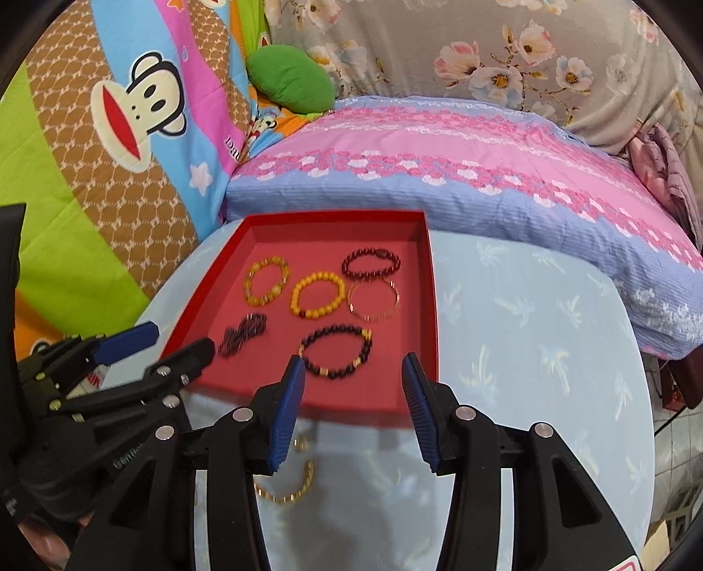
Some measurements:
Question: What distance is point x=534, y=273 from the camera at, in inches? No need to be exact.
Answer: 11 in

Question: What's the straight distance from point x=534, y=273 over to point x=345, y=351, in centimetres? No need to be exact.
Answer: 25 cm

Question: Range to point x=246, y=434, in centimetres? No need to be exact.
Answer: 7 cm

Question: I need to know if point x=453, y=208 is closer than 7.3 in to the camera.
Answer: no

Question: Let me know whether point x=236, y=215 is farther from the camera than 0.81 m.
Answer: no

